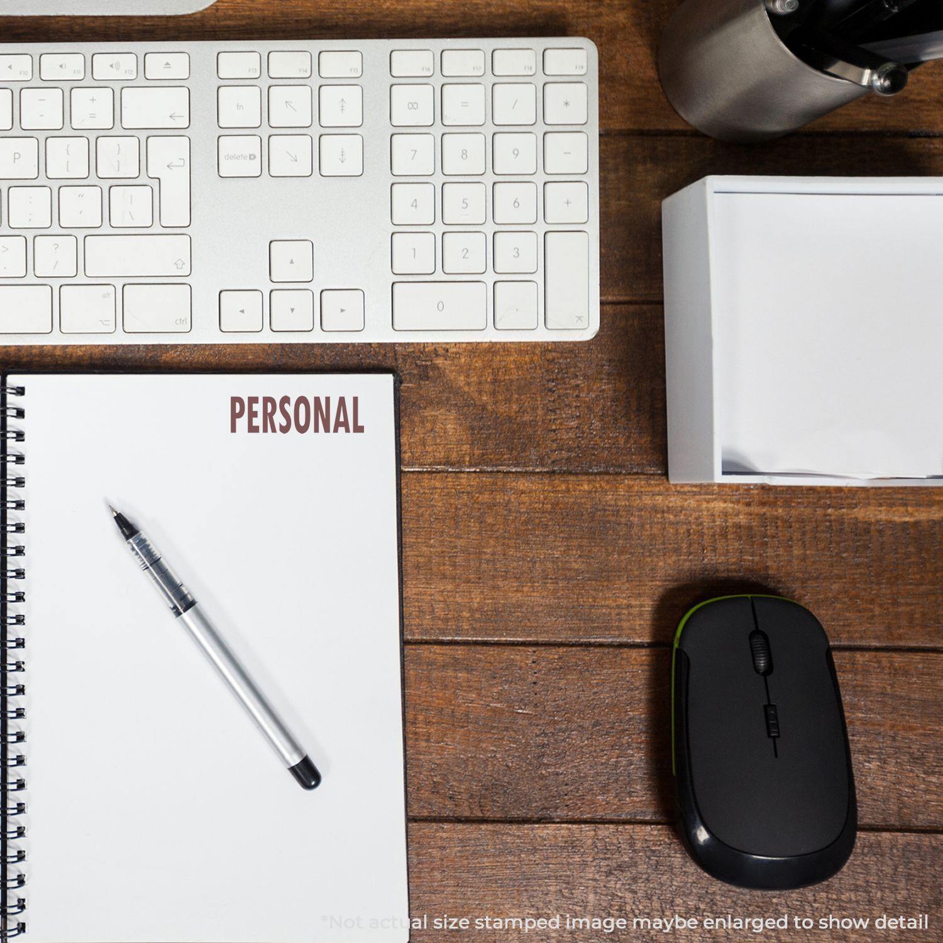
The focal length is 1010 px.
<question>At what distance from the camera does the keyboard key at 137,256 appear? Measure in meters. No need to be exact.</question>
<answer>Roughly 0.37 m.</answer>
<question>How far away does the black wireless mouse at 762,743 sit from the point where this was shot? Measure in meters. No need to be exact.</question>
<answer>Roughly 0.38 m.</answer>
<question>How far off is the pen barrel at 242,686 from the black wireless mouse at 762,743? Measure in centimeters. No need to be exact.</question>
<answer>Roughly 20 cm.</answer>
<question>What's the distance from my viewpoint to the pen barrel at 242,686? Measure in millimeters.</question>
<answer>Roughly 386 mm.</answer>
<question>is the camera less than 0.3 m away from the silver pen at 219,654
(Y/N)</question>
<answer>N.</answer>
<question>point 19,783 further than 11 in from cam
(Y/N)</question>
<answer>Y.</answer>
